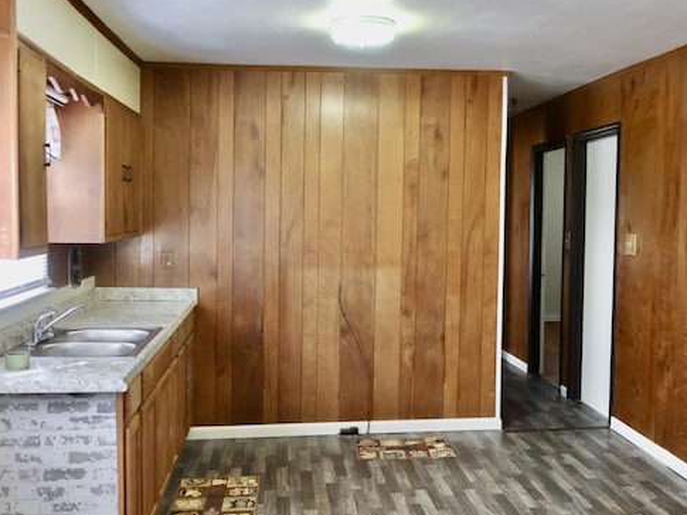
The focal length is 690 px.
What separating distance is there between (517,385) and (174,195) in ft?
10.5

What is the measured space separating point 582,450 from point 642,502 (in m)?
0.78

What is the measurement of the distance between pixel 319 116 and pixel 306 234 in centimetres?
76

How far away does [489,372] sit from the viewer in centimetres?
469

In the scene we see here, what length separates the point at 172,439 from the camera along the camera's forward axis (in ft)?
11.9

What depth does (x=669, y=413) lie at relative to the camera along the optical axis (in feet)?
12.9

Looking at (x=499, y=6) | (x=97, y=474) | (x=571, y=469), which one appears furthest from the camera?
(x=571, y=469)

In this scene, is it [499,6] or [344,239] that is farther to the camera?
[344,239]

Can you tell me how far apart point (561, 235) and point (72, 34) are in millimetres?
4158

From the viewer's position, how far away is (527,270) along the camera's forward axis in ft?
20.0

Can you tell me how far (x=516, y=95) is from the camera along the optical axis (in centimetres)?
541

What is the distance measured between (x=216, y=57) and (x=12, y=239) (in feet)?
7.11

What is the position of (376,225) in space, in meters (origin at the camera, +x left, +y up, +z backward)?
(-0.22, 0.21, -4.56)

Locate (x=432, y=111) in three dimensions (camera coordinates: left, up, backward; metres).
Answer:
(-0.59, 0.96, -4.55)

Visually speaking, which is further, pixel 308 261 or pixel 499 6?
pixel 308 261

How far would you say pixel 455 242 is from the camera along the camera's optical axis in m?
4.61

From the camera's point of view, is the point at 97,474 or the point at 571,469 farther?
the point at 571,469

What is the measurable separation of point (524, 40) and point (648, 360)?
207cm

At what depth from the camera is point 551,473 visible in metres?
3.90

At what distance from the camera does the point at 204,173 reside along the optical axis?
14.7 feet

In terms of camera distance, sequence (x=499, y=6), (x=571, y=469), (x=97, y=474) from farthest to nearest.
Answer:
(x=571, y=469) > (x=499, y=6) > (x=97, y=474)

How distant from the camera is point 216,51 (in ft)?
13.3

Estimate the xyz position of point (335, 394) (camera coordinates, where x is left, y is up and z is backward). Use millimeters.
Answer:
(54, -908, -4615)
